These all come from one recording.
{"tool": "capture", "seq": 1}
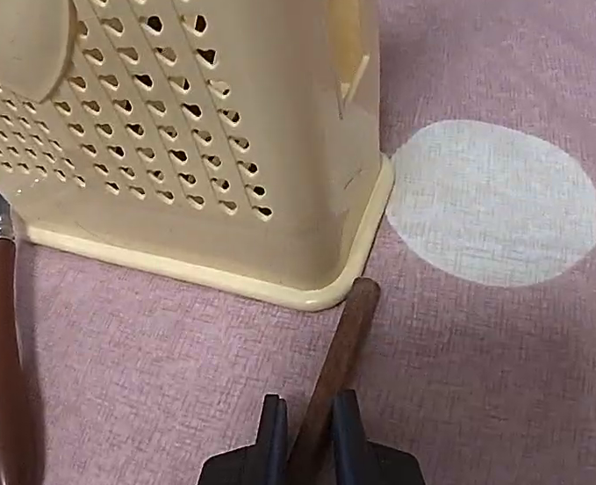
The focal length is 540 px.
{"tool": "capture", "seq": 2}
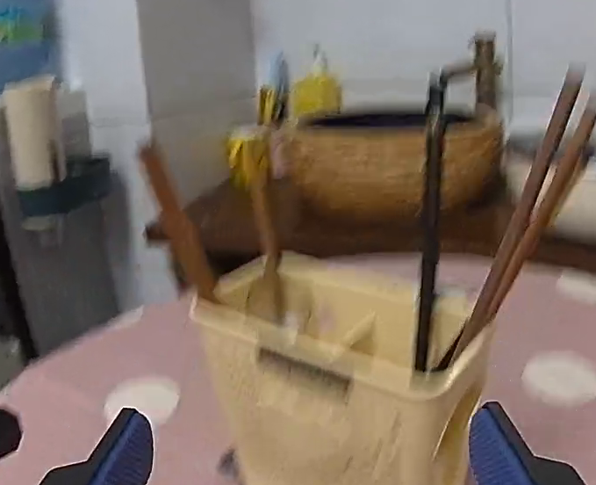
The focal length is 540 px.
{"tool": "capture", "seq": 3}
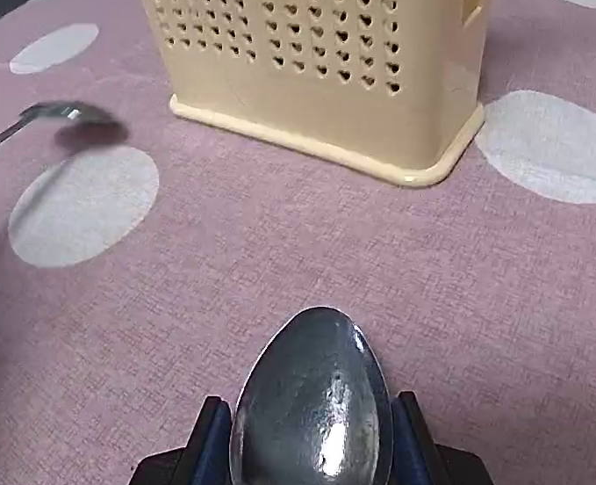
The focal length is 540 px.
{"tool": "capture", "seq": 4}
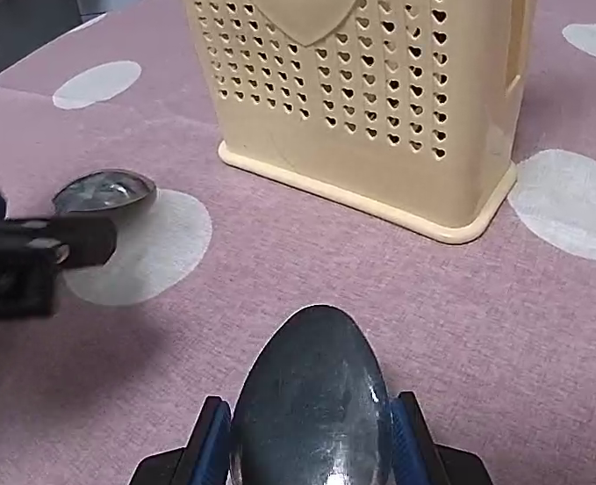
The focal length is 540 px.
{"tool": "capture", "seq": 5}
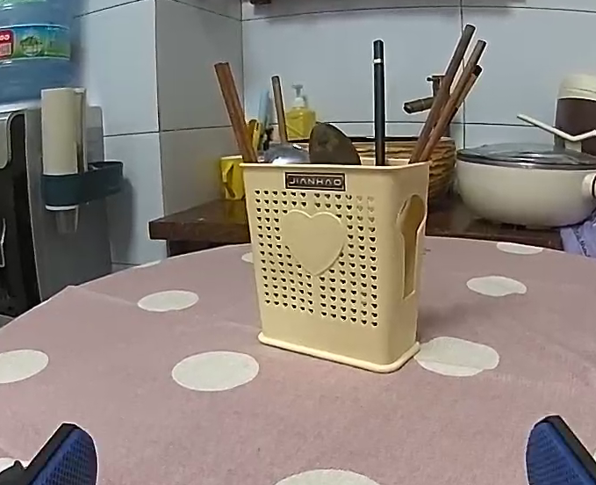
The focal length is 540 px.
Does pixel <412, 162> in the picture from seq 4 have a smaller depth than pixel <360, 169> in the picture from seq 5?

Yes.

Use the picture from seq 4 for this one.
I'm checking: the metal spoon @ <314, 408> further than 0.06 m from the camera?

Yes.

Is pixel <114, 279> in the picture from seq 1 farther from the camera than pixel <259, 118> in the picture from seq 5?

No.

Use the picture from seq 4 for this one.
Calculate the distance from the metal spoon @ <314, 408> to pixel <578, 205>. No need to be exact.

Roughly 0.16 m.

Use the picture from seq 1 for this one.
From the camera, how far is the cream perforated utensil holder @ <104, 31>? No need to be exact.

Roughly 0.09 m.

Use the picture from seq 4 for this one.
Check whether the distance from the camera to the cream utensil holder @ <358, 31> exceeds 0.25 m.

No.

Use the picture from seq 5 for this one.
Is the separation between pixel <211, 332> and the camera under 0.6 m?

Yes.

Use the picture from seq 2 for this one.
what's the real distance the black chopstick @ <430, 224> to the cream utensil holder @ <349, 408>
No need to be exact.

Roughly 0.09 m.

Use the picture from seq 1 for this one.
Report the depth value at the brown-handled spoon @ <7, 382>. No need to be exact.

Roughly 0.14 m.

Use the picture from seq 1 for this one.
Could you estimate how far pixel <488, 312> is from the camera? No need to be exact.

Roughly 0.14 m.

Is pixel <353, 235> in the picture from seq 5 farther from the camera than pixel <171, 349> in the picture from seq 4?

Yes.

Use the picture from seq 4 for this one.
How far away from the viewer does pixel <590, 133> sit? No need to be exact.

Roughly 0.24 m.

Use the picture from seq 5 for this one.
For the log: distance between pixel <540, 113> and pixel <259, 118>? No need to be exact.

Roughly 0.72 m.

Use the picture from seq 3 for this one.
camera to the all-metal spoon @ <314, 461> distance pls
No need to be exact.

Roughly 0.10 m.

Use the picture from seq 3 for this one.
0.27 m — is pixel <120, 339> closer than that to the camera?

Yes.

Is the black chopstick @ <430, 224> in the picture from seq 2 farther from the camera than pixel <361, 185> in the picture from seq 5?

No.

